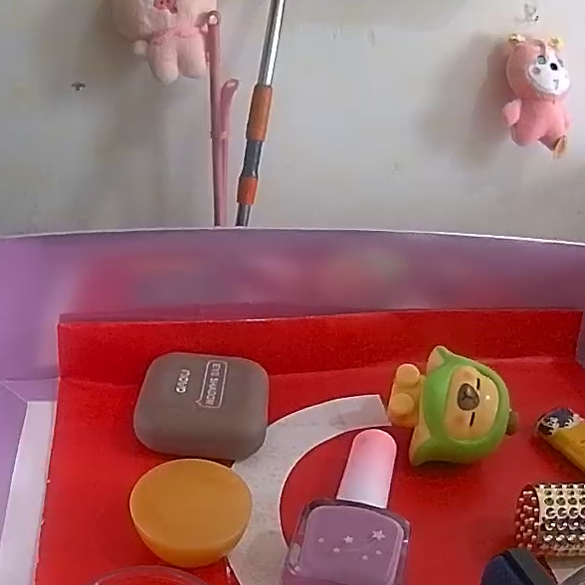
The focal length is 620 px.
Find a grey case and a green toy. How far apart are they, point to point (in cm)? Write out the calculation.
Grey case: at (200, 404), depth ≈ 21.7 cm
Green toy: at (455, 407), depth ≈ 20.6 cm
Difference across the image ≈ 9.0 cm
Depth difference = 21.7 − 20.6 = 1.1 cm
Straight-line distance = √(difference across the image² + depth difference²) = √(9.0² + 1.1²) = 9.1 cm
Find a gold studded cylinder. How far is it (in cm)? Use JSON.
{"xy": [566, 522], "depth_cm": 17.1}
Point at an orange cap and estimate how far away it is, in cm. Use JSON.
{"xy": [190, 512], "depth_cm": 17.9}
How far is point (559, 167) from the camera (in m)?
1.146
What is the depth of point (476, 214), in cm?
120.0
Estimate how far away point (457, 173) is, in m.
1.142
